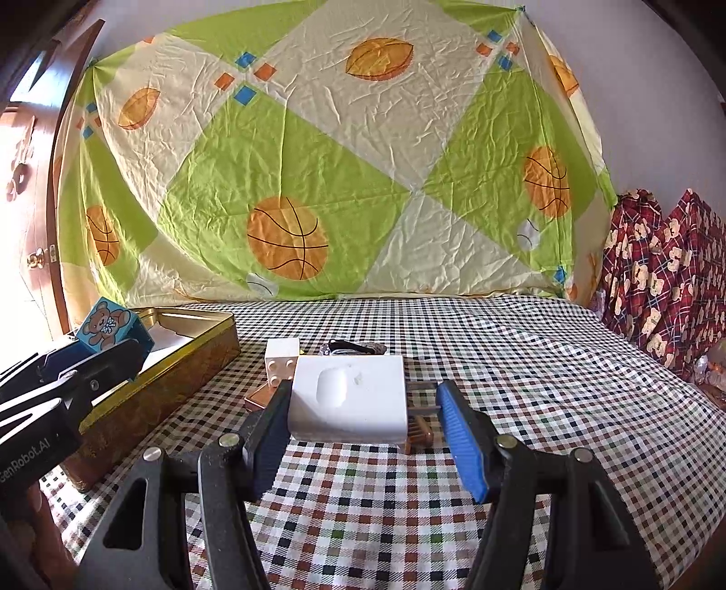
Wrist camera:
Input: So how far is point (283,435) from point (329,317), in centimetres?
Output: Somewhere around 36.6 cm.
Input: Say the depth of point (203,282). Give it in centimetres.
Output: Approximately 52.5 cm.
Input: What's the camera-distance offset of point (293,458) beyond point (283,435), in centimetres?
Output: Estimated 8.4 cm.
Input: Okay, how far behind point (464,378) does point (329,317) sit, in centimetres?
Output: The gap is 18.0 cm.
